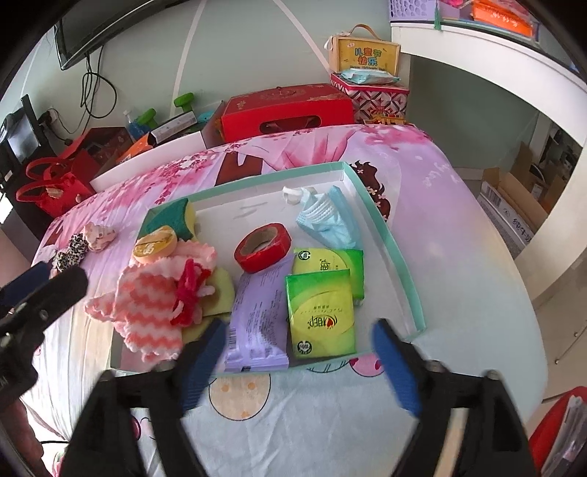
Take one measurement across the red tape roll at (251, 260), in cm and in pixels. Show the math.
Real size ≈ 5.4 cm
Opposite edges: (239, 263), (287, 231)
Size in pixels = sqrt((287 - 239)^2 + (263 - 231)^2) = 58 px
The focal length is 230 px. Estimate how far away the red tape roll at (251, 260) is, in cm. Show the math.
Distance from the camera = focal length * real size / size in pixels = 230 * 5.4 / 58 = 21.4 cm
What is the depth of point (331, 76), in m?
0.559
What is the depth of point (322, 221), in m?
0.182
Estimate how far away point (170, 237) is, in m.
0.191
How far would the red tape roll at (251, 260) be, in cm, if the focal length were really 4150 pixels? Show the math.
Distance from the camera = focal length * real size / size in pixels = 4150 * 5.4 / 58 = 386.4 cm
